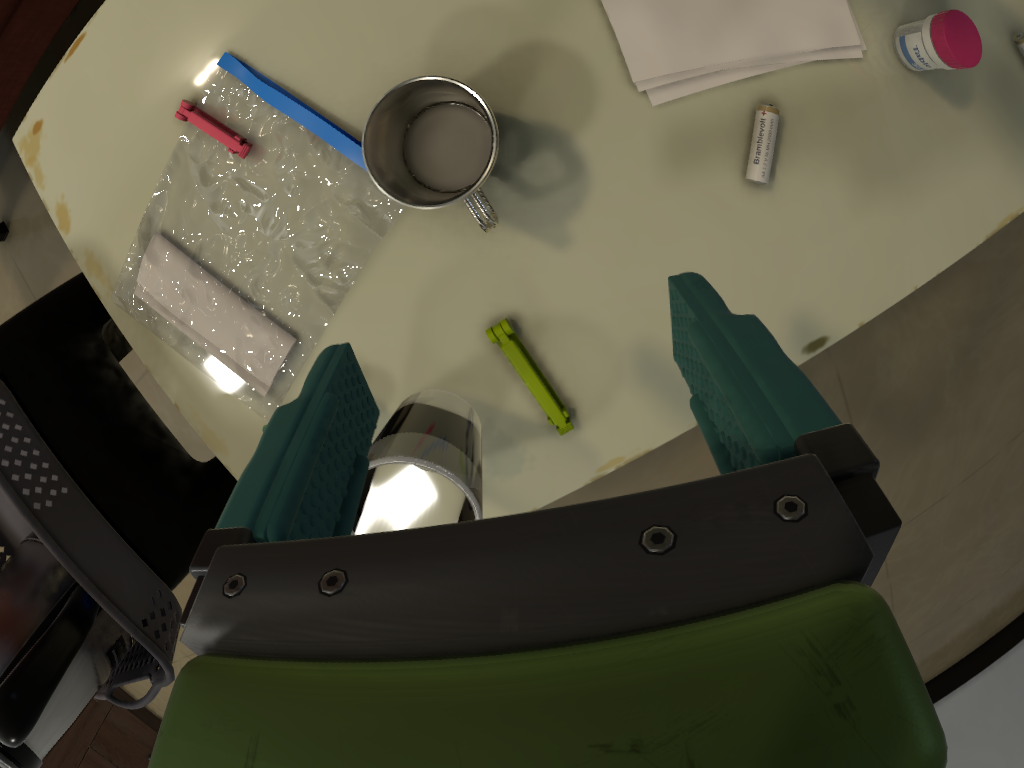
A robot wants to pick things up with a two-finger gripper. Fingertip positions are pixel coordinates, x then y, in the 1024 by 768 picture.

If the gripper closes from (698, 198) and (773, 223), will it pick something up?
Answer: No

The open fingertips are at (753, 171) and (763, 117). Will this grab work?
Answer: No

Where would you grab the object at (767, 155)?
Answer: [[732, 137], [783, 151]]

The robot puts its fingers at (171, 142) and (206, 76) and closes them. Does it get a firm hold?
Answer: Yes

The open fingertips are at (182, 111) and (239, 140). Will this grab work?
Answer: No

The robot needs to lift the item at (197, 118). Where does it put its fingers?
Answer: [[206, 148], [229, 106]]

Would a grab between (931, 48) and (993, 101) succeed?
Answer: No

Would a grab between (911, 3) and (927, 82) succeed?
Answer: Yes

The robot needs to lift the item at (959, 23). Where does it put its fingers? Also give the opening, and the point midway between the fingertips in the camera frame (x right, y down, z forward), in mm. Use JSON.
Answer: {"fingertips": [[917, 1], [946, 86]], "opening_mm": 60, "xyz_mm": [272, -220, 202]}

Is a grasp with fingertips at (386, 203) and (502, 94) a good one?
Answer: Yes

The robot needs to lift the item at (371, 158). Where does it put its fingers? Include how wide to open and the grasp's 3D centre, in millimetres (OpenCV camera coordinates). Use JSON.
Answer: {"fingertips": [[418, 222], [463, 67]], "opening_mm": 86, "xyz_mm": [-37, -123, 245]}

